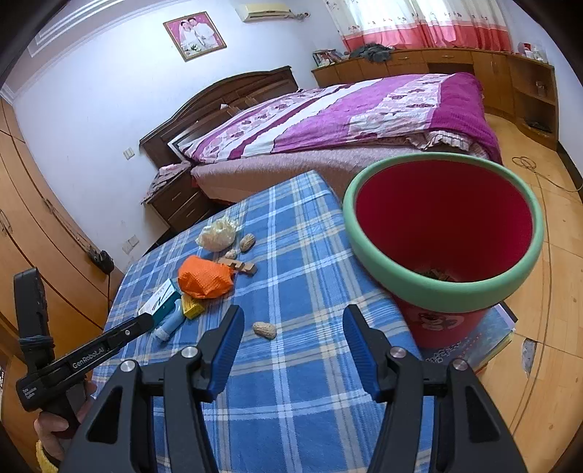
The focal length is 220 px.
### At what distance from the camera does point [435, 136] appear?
44.3 cm

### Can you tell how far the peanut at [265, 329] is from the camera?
21.7 cm

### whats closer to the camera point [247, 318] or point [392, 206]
point [247, 318]

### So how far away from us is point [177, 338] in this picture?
26.6 cm

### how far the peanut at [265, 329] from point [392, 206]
25.6 cm

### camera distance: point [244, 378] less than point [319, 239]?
yes

